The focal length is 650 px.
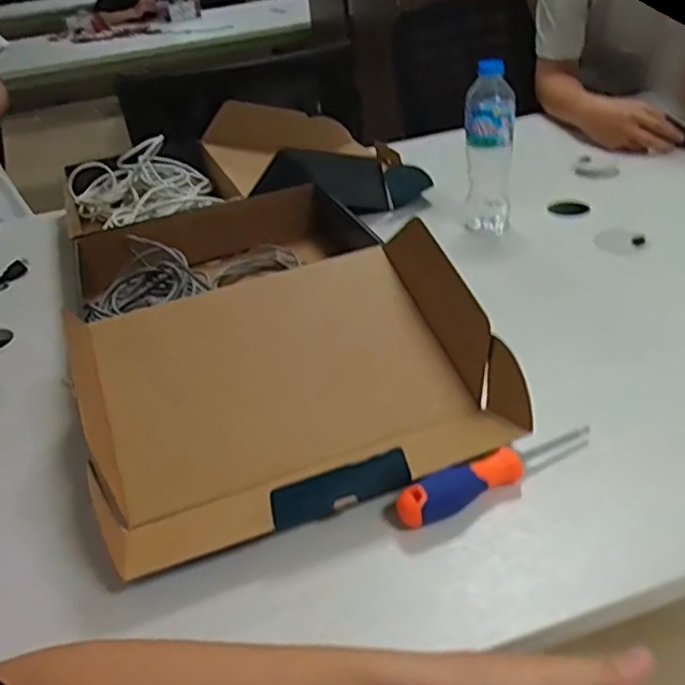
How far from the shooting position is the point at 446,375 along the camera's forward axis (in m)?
0.623

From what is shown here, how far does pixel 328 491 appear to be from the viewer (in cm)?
49.3

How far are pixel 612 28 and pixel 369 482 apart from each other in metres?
1.265

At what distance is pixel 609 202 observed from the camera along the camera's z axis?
95.6cm

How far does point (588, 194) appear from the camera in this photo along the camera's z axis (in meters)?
0.993

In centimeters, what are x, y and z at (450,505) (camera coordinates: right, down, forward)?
(8.3, 12.6, 50.2)

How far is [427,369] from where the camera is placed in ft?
2.060

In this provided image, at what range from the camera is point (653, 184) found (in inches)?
38.82

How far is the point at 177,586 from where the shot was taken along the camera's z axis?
0.478m

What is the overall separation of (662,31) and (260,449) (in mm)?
1297

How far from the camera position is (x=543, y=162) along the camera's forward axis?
1089 millimetres

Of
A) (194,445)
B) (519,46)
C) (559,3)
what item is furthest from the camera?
(519,46)

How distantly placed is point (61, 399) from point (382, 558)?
14.85 inches

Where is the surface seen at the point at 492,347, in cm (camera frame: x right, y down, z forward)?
(13.4, 0.4, 58.2)

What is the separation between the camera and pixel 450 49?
1659mm

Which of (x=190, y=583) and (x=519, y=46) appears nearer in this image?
(x=190, y=583)

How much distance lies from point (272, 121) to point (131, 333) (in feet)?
2.328

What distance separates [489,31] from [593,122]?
23.81 inches

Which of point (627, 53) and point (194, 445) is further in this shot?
point (627, 53)

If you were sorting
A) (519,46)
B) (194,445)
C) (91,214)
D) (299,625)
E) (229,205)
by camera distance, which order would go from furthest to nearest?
(519,46), (91,214), (229,205), (194,445), (299,625)

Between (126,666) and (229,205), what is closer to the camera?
(126,666)

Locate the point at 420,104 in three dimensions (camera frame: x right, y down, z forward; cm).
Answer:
(20.6, -62.9, 171.7)

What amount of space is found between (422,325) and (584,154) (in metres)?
0.629
